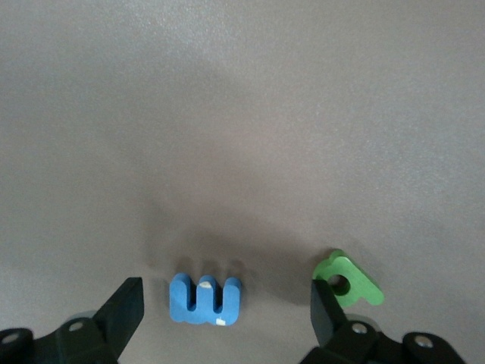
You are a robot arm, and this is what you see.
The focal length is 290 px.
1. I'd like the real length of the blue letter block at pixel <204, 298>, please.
Roughly 4 centimetres at its longest.
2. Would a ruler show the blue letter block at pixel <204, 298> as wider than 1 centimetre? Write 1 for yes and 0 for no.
1
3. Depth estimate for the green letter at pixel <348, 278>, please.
Close to 14 centimetres.
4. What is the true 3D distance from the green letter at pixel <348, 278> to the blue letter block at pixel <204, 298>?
About 7 centimetres apart.
